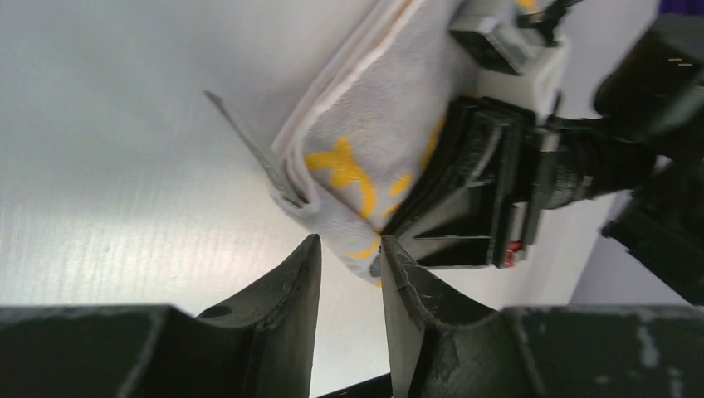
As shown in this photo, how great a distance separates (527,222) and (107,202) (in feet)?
0.71

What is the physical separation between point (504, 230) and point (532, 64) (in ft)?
0.32

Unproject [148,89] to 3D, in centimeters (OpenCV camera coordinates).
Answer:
(-7.8, -4.2, 13.4)

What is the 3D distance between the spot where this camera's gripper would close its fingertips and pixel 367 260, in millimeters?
75

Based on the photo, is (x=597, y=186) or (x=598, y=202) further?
(x=598, y=202)

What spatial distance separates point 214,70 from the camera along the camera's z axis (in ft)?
0.48

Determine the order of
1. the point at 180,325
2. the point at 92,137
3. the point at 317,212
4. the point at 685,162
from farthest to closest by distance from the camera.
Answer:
1. the point at 685,162
2. the point at 317,212
3. the point at 92,137
4. the point at 180,325

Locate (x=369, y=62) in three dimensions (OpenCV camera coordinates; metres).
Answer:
(0.008, -0.070, 0.181)

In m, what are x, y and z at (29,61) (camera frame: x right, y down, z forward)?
(-0.102, -0.044, 0.111)

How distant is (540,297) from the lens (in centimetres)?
56.7

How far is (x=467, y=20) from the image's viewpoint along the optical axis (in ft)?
0.65

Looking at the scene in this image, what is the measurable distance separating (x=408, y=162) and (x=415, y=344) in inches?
6.88

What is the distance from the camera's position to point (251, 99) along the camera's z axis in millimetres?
161

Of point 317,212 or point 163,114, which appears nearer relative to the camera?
point 163,114

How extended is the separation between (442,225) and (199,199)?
0.14 m

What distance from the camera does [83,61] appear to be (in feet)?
0.39

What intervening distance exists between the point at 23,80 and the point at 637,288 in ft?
2.83

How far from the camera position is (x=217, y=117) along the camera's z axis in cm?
15.4

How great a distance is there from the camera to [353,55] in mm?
183

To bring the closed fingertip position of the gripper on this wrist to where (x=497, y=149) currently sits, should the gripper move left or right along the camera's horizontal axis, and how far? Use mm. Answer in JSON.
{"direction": "right", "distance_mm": 83}

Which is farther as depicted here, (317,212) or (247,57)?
(317,212)

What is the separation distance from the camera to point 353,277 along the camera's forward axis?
0.25 m

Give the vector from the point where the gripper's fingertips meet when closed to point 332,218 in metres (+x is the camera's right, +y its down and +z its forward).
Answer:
(-0.010, -0.008, 0.039)

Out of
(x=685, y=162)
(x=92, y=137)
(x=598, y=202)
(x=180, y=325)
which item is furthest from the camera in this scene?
(x=598, y=202)

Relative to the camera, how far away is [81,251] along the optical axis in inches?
5.38

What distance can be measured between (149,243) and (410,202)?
14.9 cm

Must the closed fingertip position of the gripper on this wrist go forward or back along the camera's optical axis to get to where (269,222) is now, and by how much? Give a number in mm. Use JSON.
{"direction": "forward", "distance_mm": 39}
